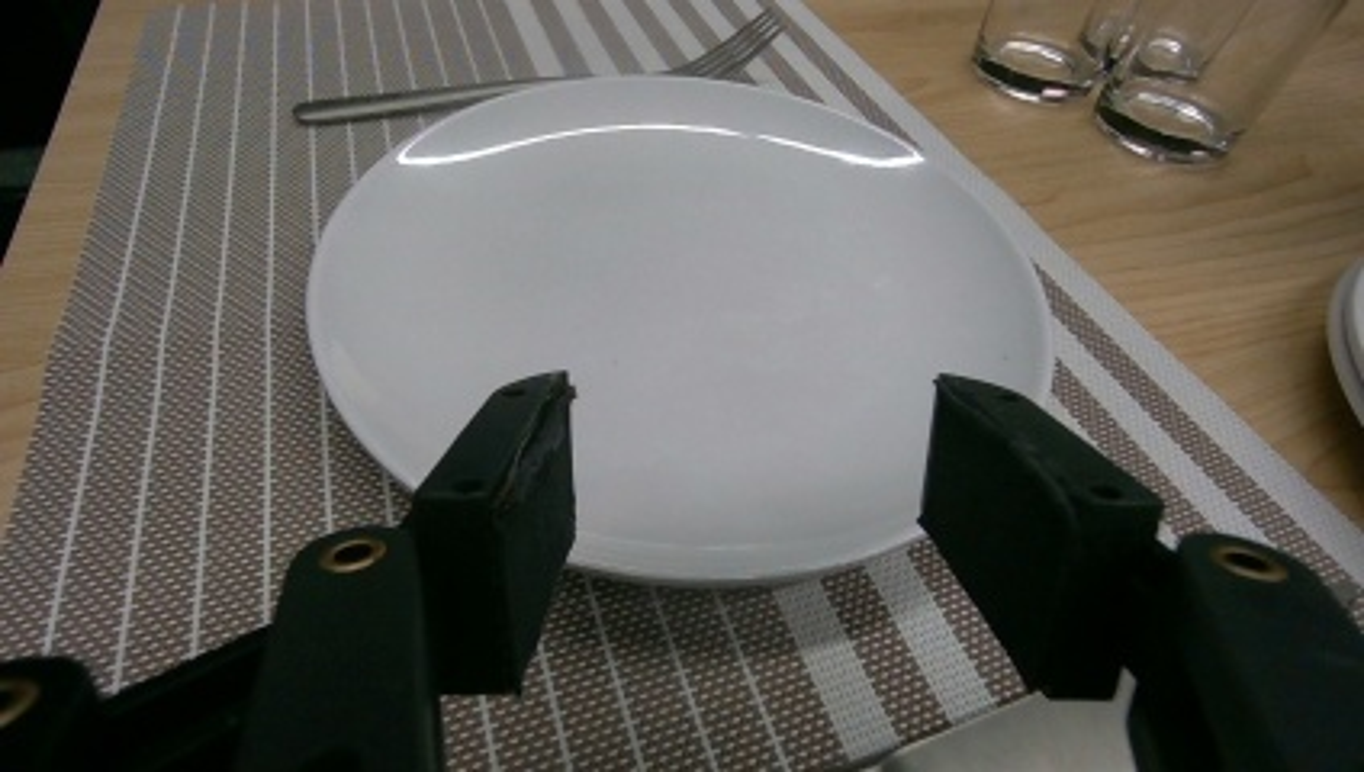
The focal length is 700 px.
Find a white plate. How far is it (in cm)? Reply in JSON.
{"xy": [673, 236], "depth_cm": 22.3}
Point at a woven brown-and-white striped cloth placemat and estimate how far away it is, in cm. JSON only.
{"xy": [201, 468], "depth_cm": 16.2}
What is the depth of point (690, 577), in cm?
13.4
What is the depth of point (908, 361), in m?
0.20
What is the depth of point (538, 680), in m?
0.14
